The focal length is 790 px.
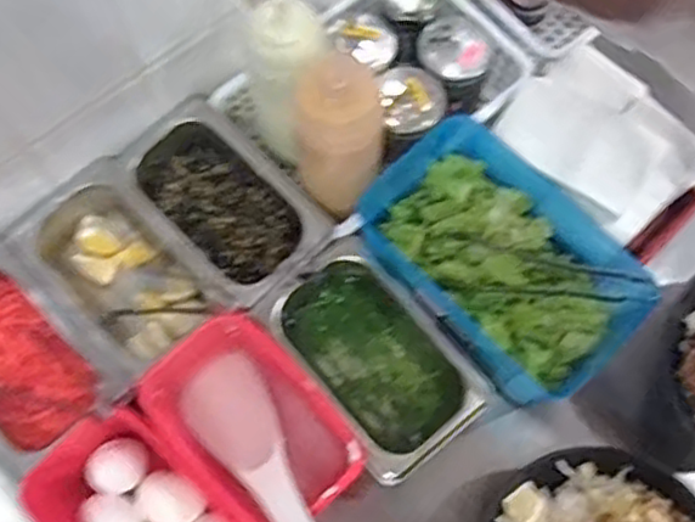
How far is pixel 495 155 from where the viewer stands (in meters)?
0.626

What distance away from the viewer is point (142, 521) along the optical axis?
59.4 cm

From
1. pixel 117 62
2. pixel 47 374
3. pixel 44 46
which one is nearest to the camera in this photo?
pixel 44 46

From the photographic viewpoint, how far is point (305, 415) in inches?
25.06

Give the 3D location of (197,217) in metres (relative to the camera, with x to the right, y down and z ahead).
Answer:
(-0.128, -0.037, 0.680)

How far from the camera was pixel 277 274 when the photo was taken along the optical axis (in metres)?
0.629

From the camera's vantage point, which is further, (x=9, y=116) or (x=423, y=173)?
(x=423, y=173)

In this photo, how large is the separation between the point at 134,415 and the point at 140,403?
1.5cm

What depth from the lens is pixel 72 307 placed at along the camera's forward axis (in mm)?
631

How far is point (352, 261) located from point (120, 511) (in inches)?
10.25

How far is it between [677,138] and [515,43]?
16.3cm

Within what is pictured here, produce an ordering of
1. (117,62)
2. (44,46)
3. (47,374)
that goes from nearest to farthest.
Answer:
(44,46) < (117,62) < (47,374)

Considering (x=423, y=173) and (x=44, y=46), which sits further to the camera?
(x=423, y=173)

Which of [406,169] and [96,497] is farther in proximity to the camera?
[406,169]

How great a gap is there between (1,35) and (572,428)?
51.8 cm

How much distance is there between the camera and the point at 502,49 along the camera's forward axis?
704 mm

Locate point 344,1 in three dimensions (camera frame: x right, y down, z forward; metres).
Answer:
(-0.002, -0.228, 0.712)

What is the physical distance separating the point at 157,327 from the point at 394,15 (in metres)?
0.334

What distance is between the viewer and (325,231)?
646 millimetres

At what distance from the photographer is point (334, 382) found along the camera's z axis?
2.104 ft

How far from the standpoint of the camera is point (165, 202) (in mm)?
681

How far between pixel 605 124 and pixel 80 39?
390 millimetres

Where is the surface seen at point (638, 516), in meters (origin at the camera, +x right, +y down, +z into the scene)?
(0.207, 0.182, 0.551)
